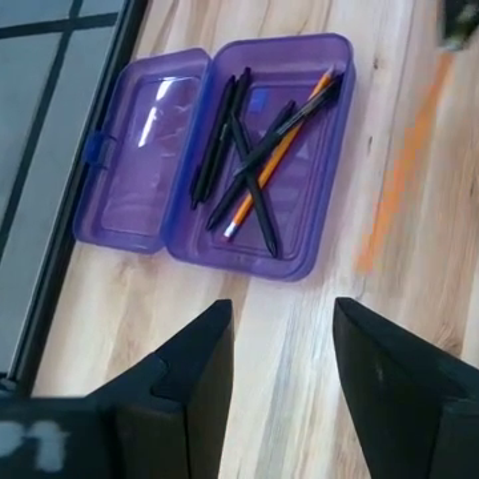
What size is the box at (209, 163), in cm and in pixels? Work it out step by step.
True span ≈ 21.5 cm
Edges: (190, 263), (234, 42)
Span in pixels = √((234 - 190)² + (263 - 42)²) = 225 px
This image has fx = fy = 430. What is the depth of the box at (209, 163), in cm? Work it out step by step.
Distance = focal length · true span / span in pixels = 430 · 21.5 / 225 = 41.1 cm
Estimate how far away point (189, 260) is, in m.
0.395
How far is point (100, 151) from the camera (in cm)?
48.9
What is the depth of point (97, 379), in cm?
42.9
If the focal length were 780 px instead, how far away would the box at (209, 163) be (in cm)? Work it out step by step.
Distance = focal length · true span / span in pixels = 780 · 21.5 / 225 = 74.5 cm
